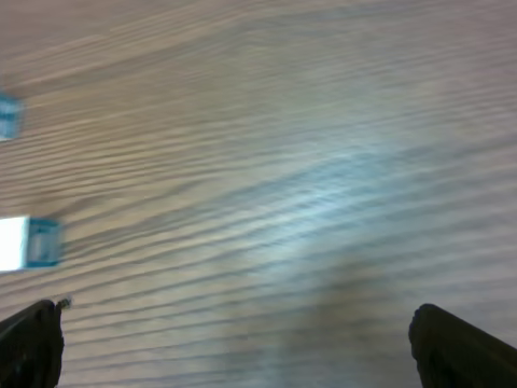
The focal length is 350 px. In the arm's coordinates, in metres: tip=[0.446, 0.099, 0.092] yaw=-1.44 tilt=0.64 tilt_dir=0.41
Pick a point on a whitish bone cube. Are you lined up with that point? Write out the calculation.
Whitish bone cube: at (18, 240)
Going straight down, the gripper lands at: (282, 289)
Offset right in the image ≈ -0.150 m
Offset up in the image ≈ 0.026 m
Image right, in the arm's axes = (cos(yaw), sin(yaw)) = (cos(-1.44), sin(-1.44)) = (0.130, -0.991)
Image up, in the arm's axes = (-sin(yaw), cos(yaw)) = (0.991, 0.130)
Move = offset right · image right + offset up · image up = -0.150 · (0.130, -0.991) + 0.026 · (0.991, 0.130) = (0.006, 0.152) m
Target = tip + move = (0.446, 0.099) + (0.006, 0.152) = (0.452, 0.251) m
Distance to move = √(0.006² + 0.152²) = 0.152 m
Lined up (within 0.02 m)? 0.152 ≥ 0.02, so no
